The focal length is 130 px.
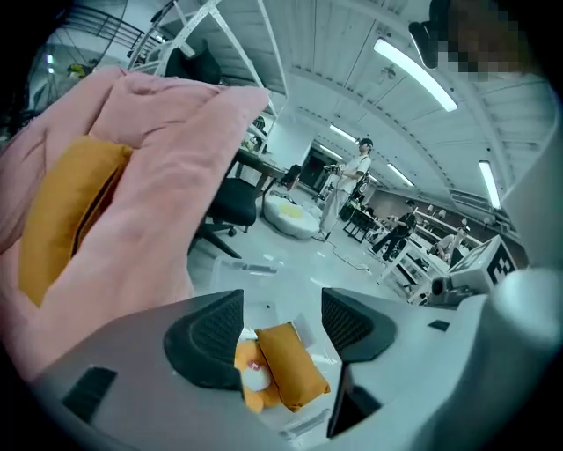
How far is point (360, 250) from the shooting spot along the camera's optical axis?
9.089 ft

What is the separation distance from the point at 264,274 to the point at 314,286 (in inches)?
26.91

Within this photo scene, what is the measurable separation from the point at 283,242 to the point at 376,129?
13.067ft

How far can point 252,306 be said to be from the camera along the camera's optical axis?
684 millimetres

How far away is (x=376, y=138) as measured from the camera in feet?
10.306

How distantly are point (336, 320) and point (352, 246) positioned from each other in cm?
308.0

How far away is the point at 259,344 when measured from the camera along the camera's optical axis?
1.485ft

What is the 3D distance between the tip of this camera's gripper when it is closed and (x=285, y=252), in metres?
1.275

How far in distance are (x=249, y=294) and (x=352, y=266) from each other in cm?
170.6

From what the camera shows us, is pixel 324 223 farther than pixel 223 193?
Yes

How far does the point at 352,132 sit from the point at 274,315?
5.196 m

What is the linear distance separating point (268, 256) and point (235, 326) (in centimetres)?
112.6

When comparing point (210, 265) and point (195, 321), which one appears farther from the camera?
point (210, 265)

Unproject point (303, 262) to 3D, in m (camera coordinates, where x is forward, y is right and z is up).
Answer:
(1.372, 0.218, -0.402)

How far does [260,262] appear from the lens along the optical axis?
61.6 cm

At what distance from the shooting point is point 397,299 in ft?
5.299

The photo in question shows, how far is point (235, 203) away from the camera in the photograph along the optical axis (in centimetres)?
60.6

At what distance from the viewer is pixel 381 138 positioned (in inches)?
116.77

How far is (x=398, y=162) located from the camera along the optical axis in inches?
137.04

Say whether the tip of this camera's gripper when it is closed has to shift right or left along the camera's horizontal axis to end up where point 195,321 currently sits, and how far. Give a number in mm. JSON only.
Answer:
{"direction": "left", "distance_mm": 46}

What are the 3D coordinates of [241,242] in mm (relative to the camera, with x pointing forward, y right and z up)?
(1151, -374, -158)

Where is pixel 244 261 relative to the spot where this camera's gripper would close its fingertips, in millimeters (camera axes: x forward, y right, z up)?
(465, -185, -110)

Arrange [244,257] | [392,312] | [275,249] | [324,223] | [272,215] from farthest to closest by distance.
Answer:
[324,223] > [272,215] > [275,249] > [244,257] > [392,312]

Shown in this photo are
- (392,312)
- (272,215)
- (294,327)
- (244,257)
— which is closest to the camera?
(392,312)

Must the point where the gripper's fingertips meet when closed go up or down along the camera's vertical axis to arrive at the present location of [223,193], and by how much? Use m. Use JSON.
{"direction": "up", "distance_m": 0.216}

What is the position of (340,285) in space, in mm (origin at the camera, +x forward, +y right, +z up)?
(1309, 624, -662)

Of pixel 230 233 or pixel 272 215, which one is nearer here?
pixel 230 233
